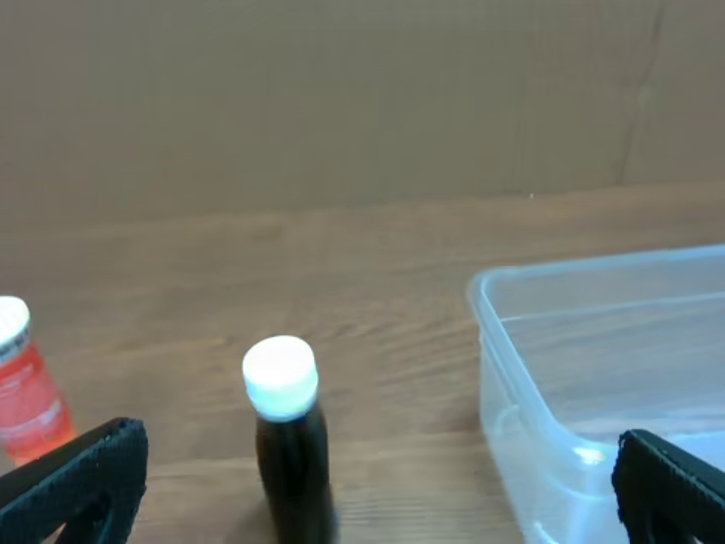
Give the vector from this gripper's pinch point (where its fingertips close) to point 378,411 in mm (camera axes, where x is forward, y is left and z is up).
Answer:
(228, -8, -58)

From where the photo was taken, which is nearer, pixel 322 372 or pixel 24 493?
pixel 24 493

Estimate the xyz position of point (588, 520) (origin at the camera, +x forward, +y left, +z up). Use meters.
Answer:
(0.193, -0.091, -0.100)

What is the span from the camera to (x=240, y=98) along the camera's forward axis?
1.793 ft

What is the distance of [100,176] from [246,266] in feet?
0.77

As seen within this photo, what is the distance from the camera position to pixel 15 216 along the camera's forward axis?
60.6 centimetres

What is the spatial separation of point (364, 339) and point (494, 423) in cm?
13.9

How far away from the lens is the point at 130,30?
0.51m

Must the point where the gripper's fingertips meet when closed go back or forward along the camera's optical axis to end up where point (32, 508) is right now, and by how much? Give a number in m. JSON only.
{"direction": "back", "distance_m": 0.028}

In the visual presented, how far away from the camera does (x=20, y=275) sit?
51.5 centimetres

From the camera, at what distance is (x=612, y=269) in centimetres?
27.5

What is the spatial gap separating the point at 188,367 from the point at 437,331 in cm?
19.3

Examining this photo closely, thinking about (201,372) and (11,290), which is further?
(11,290)

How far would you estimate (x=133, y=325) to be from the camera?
426 mm

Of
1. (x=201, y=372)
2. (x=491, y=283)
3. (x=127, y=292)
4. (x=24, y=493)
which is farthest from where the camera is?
(x=127, y=292)

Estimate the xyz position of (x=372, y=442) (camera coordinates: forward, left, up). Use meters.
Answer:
(0.301, -0.006, -0.104)

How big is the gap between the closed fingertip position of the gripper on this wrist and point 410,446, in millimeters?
216

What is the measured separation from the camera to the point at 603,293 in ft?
0.93

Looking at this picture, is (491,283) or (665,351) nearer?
(491,283)

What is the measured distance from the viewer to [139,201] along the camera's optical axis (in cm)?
60.2

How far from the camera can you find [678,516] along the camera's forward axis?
7.5 cm

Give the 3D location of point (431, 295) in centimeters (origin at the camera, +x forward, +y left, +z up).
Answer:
(43.5, -6.1, -2.1)

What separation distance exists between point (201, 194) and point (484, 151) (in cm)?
34.7

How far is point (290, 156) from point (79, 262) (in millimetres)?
257

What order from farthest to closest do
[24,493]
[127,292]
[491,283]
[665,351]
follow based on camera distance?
[127,292], [665,351], [491,283], [24,493]

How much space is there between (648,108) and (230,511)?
2.005ft

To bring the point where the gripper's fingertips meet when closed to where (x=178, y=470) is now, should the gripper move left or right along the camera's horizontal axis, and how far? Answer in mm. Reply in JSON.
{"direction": "left", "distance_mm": 111}
